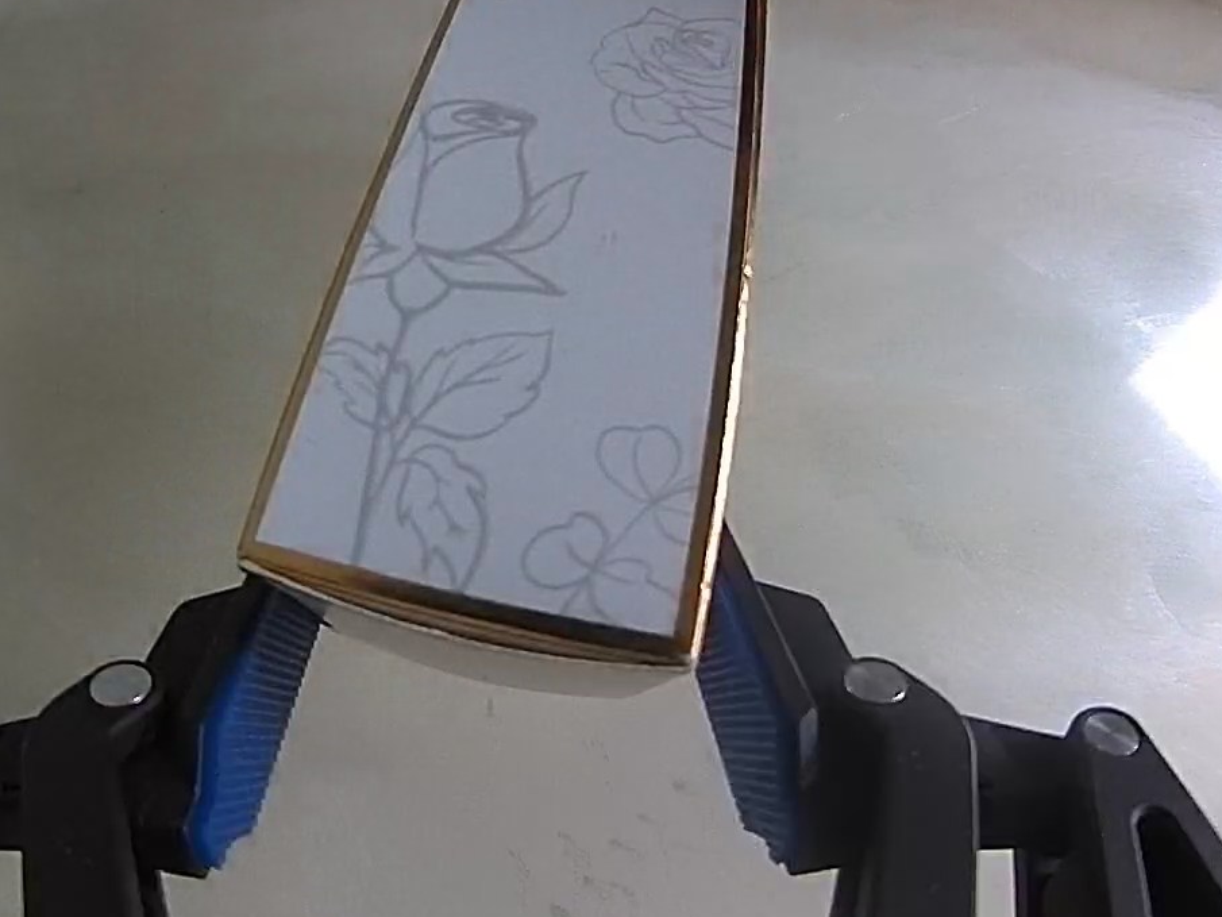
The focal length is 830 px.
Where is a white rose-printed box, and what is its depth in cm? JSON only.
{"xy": [538, 299], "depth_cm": 9.2}
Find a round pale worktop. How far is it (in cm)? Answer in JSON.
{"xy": [1105, 569], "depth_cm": 17.1}
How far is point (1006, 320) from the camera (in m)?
0.206
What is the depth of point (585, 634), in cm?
7.6
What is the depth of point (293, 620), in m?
0.097
